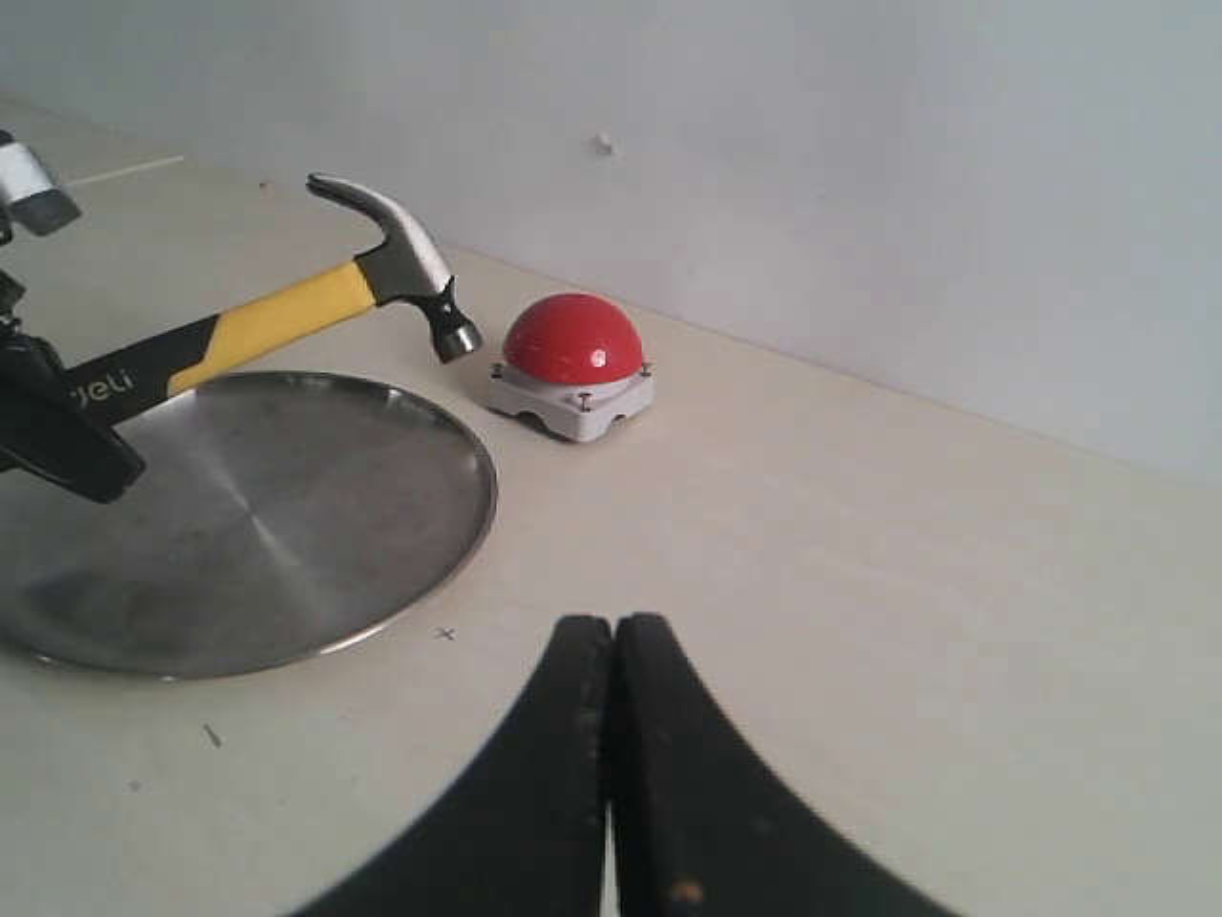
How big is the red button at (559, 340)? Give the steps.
True span ≈ 8.6 cm
Endpoints: (506, 340), (640, 340)
Span in the image = 640 − 506 = 134 px
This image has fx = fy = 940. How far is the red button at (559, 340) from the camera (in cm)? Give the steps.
Distance from the camera = focal length × true span ÷ span in the image = 940 × 8.6 ÷ 134 = 60.3 cm
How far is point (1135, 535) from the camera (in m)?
0.56
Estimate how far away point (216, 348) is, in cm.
40.2
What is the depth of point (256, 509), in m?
0.51
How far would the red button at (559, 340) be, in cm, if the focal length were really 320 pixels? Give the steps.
Distance from the camera = focal length × true span ÷ span in the image = 320 × 8.6 ÷ 134 = 20.5 cm
